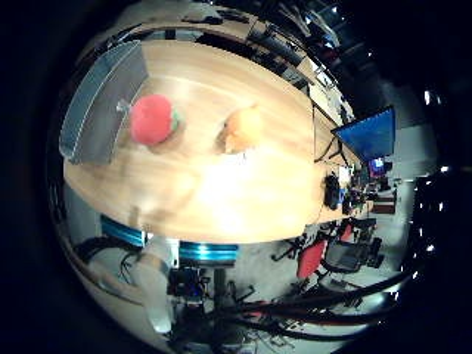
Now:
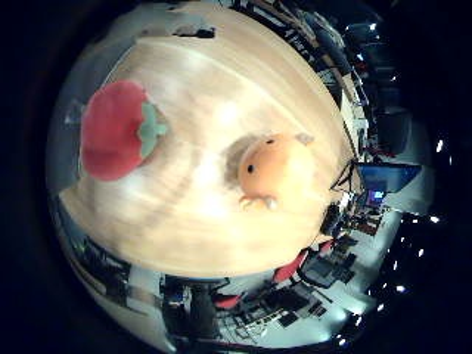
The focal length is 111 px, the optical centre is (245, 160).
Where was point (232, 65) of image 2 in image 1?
[211, 84]
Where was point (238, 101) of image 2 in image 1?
[218, 102]
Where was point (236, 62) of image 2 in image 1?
[213, 81]
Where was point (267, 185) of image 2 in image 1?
[233, 127]
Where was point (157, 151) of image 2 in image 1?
[175, 133]
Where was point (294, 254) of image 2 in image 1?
[300, 224]
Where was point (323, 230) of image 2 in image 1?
[327, 204]
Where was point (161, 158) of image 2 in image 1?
[178, 137]
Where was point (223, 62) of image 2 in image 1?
[205, 83]
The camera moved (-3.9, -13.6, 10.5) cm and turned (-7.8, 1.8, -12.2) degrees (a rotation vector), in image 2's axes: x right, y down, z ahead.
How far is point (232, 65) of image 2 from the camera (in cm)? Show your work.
Match in image 1: (211, 84)
Lens distortion: too large to triangulate
Estimated depth: about 18.1 cm
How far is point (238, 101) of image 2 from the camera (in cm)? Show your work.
Match in image 1: (218, 102)
Lens distortion: too large to triangulate
Estimated depth: about 19.6 cm
